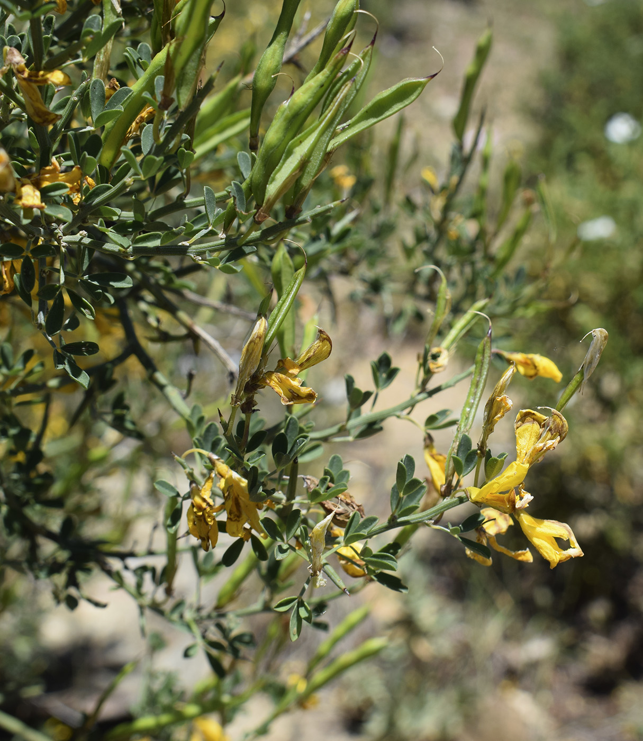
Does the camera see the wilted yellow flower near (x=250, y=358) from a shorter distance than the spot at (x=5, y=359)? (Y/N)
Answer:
Y
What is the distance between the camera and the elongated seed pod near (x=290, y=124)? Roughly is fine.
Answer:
16 centimeters
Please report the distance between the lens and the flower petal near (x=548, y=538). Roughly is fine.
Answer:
16 centimeters
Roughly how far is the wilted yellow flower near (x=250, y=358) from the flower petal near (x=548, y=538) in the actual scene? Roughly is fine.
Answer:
7 centimeters
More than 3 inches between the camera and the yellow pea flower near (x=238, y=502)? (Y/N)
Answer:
Y
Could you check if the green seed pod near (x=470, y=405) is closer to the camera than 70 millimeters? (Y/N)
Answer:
N
